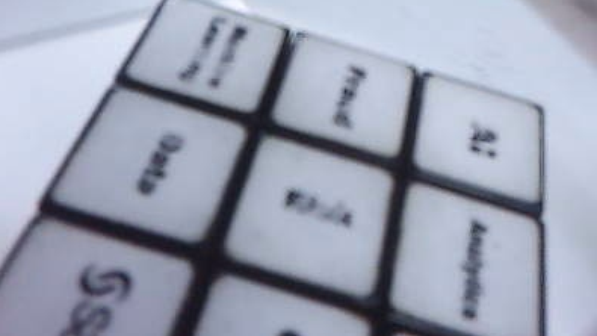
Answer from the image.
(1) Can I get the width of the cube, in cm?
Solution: 1.7
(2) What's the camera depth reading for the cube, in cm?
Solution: 7.7
